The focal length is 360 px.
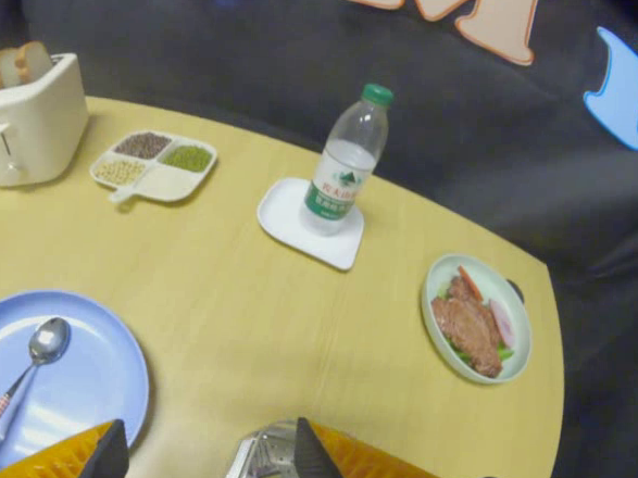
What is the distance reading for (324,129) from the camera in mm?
631

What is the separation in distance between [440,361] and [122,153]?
540 millimetres

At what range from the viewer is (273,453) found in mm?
241

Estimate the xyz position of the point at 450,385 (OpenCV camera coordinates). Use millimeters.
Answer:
(168, 186, 373)

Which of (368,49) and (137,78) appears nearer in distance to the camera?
(368,49)

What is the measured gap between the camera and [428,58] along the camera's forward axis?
19.12 inches

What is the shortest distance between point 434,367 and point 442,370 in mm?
14

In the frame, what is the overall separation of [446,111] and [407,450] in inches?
22.09

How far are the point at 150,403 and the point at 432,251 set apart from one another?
1.450 feet

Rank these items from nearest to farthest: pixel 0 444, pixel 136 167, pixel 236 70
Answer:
pixel 0 444 → pixel 136 167 → pixel 236 70

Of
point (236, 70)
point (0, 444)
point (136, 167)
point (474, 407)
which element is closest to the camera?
point (0, 444)

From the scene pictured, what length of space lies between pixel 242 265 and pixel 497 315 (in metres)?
0.345

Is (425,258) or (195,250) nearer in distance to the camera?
(195,250)

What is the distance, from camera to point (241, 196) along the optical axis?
0.483m

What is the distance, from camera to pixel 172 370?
0.291m

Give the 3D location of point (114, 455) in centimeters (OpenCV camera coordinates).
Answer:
(-7.1, 9.2, 9.2)

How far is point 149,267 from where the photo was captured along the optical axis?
36.1cm

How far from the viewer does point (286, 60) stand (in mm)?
543

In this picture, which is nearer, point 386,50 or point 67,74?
point 67,74

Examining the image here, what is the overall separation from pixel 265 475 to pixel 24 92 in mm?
543

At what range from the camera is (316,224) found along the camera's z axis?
1.497 feet

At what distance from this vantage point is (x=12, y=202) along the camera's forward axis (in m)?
0.359

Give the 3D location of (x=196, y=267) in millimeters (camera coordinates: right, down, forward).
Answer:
(-136, 36, 380)
